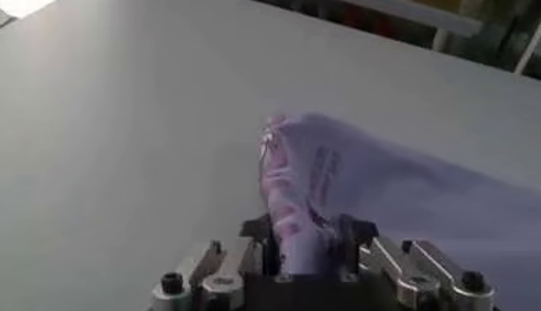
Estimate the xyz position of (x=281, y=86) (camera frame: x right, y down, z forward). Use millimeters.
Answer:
(9, -55, 354)

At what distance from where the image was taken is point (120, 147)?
0.860ft

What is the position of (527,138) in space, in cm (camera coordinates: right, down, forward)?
(22.1, -1.5, 38.4)

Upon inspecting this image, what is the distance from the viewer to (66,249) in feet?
0.684

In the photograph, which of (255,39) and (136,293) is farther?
(255,39)

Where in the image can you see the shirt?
[500, 242]

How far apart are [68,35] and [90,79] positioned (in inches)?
2.42

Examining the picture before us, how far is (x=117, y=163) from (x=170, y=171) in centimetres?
2.9

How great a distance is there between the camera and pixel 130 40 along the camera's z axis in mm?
351

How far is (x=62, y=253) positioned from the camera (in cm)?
20.7

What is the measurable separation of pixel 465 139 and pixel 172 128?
0.229 m

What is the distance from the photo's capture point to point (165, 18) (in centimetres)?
39.3

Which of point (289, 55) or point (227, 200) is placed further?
point (289, 55)

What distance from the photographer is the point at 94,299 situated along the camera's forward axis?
19.5 centimetres

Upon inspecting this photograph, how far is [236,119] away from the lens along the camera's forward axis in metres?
0.307

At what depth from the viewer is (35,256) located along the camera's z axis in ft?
0.665

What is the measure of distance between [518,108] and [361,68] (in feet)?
0.516

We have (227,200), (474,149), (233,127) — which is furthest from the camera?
(474,149)
